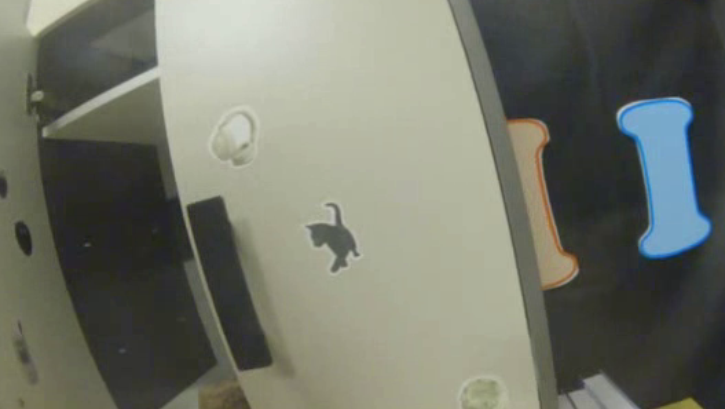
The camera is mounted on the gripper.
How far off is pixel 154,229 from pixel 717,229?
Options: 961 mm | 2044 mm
961 mm
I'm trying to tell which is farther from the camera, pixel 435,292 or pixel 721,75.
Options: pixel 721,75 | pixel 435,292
pixel 721,75
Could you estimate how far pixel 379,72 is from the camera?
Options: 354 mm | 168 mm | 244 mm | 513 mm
354 mm
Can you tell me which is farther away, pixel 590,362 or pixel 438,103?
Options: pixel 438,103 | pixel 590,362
pixel 590,362
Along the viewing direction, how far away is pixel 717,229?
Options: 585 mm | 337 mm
585 mm
